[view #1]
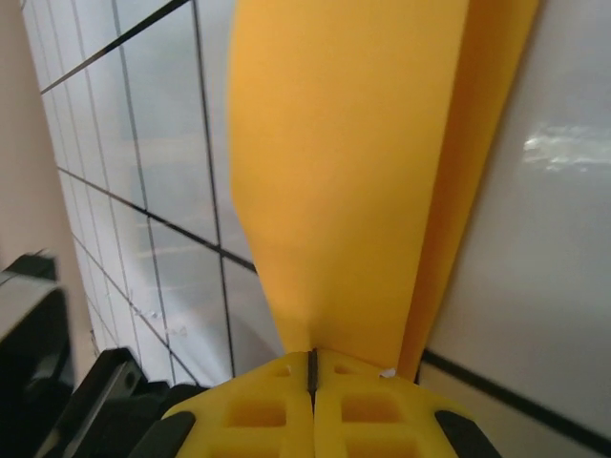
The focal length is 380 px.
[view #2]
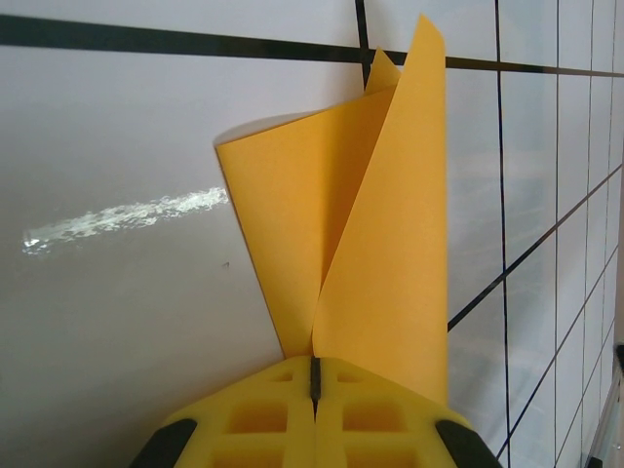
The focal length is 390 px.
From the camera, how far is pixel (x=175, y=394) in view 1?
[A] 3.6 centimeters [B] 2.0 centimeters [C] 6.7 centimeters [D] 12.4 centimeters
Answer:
D
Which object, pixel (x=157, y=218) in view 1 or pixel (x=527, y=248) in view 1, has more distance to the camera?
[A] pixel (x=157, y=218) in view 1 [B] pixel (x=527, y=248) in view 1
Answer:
A
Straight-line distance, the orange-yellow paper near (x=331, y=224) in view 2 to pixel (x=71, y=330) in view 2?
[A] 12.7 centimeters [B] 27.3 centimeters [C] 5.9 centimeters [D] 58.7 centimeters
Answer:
C
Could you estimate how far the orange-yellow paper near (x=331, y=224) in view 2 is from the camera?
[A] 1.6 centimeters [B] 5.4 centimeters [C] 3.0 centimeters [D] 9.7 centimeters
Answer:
D
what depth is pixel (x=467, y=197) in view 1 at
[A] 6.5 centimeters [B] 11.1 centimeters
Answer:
A
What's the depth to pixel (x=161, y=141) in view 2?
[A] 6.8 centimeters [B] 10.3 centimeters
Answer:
A
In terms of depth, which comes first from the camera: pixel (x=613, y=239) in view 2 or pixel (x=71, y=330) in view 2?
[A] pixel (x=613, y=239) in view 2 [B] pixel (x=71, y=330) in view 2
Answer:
B
